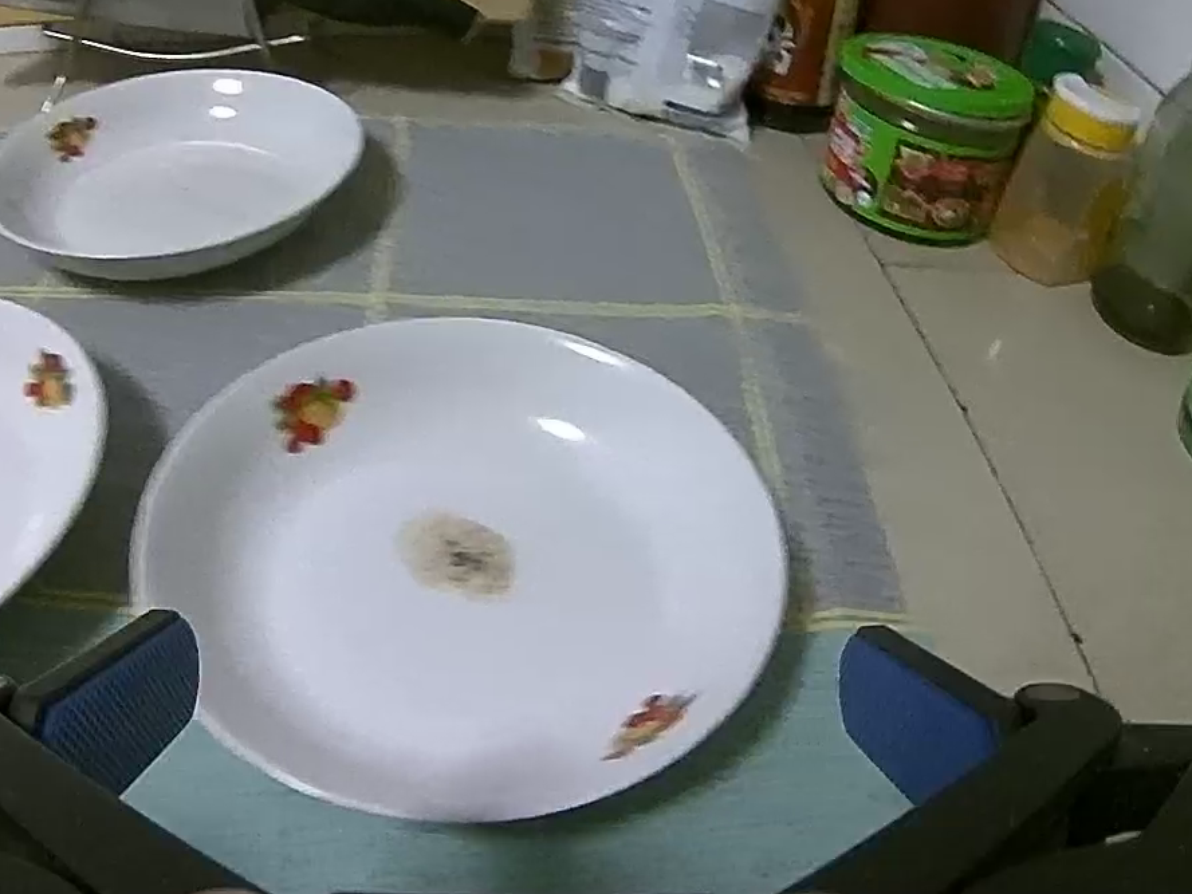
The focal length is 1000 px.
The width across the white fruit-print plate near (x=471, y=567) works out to 17.4 cm.
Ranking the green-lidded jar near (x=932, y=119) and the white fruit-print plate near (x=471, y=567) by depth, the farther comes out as the green-lidded jar.
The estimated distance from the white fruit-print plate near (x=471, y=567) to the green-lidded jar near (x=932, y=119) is 30.1 cm.
